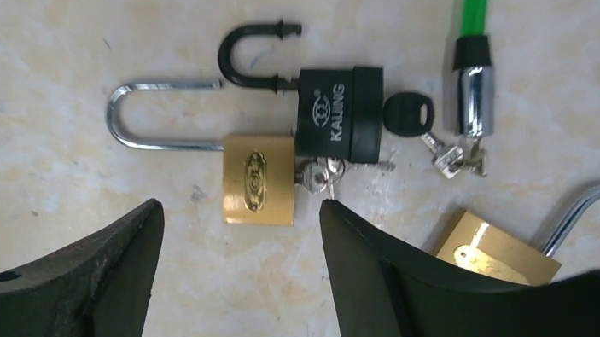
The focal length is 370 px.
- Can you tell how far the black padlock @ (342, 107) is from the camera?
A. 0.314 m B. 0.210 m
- B. 0.210 m
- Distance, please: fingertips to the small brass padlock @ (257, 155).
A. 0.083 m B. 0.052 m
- A. 0.083 m
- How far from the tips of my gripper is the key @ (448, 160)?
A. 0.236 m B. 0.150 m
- B. 0.150 m
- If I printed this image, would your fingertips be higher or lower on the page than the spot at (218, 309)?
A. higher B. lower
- A. higher
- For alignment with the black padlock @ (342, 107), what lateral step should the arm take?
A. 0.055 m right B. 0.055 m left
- A. 0.055 m right
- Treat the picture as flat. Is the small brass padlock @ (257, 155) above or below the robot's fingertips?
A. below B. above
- B. above
